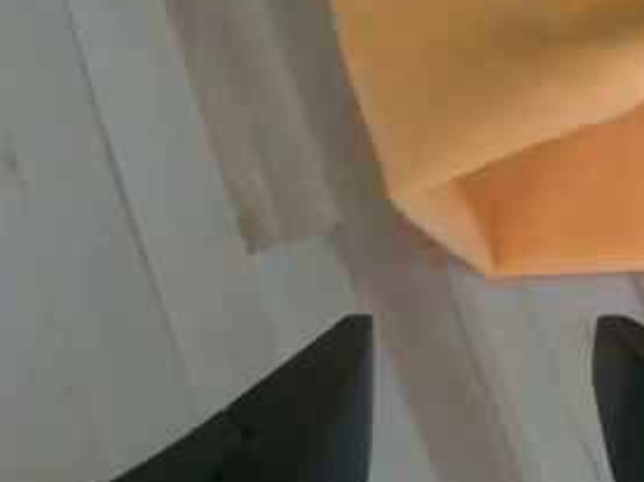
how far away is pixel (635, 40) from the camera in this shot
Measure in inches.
Roughly 9.2 in from the viewpoint.
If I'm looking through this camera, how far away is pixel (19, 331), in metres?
0.360 m or so.
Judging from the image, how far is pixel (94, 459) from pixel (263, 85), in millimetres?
About 182 mm, straight-line.
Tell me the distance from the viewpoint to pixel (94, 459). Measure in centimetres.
I'd estimate 34.8 cm.
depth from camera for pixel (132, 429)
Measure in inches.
Close to 13.7 in.
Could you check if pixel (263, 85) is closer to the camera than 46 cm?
Yes
